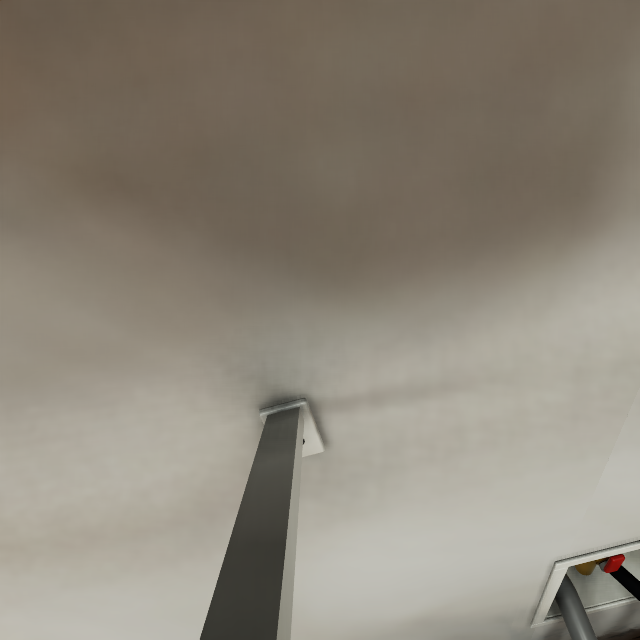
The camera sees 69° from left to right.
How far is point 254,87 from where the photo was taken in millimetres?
130

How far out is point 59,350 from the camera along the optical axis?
7.13 inches

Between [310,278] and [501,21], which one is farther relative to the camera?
[310,278]

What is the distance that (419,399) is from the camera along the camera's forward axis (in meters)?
0.240

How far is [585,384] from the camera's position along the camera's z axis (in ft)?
0.838

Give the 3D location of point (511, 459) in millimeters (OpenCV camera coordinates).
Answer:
(123, 90, 299)

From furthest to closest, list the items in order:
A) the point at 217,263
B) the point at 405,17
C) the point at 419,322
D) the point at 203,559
the point at 203,559, the point at 419,322, the point at 217,263, the point at 405,17

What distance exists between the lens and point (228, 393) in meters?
0.213

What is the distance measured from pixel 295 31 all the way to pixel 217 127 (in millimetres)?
33

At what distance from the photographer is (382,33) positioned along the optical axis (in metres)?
0.126

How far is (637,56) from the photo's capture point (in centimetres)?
14.1

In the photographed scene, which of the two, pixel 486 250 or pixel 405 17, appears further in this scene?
pixel 486 250

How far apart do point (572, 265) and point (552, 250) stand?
0.015 metres

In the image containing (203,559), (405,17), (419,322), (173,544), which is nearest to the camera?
(405,17)

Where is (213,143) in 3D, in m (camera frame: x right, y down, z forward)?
(-0.032, -0.052, 0.138)

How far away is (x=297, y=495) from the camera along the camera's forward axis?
0.150 m

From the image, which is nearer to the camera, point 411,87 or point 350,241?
point 411,87

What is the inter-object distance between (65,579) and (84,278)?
10.09 inches

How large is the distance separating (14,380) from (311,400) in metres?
0.126

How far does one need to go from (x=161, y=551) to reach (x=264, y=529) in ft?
0.739

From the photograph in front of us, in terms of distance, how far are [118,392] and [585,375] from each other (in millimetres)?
234

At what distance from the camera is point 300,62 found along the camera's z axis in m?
0.128

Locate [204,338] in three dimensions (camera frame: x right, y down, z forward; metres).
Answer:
(-0.047, 0.007, 0.189)
